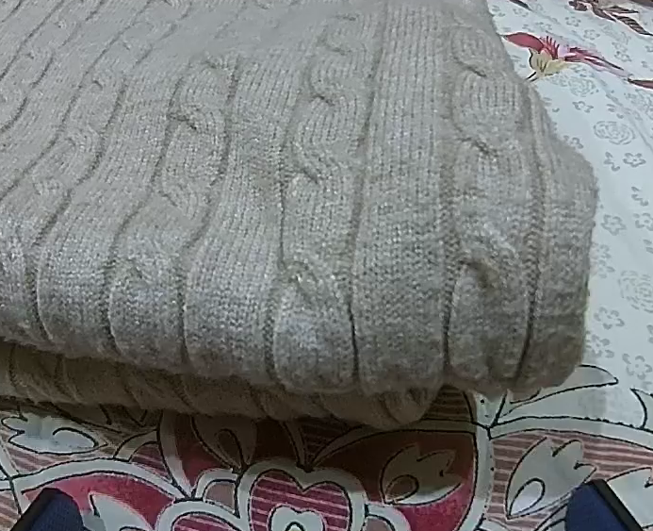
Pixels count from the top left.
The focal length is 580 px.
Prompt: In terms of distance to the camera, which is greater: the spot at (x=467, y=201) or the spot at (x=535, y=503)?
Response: the spot at (x=535, y=503)

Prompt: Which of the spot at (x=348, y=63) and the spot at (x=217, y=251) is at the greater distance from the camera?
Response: the spot at (x=348, y=63)

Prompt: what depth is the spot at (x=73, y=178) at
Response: 0.099 meters

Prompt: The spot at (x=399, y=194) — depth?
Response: 0.088 meters

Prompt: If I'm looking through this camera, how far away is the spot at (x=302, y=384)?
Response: 0.089 meters

